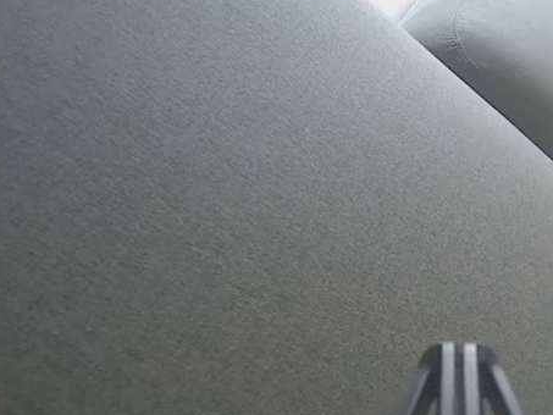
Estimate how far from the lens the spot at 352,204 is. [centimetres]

26.4 centimeters

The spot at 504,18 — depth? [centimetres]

72.5 centimeters

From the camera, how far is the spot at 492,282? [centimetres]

27.6 centimeters

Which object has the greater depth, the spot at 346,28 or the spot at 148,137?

the spot at 346,28

